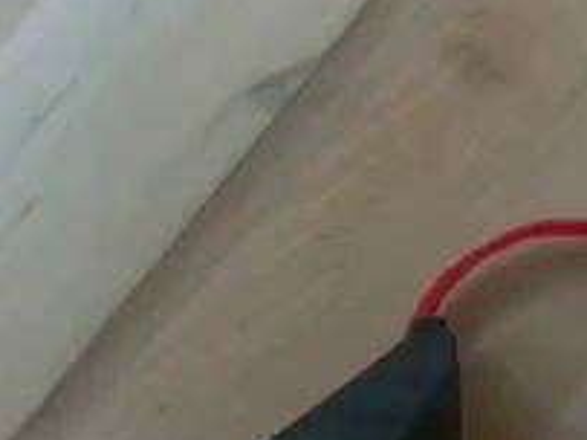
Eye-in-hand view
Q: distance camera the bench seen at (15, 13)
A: 13.1 cm
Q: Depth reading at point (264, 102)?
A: 11.8 cm
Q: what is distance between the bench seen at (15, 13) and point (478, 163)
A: 6.4 cm
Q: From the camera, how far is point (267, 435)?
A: 11.4 cm
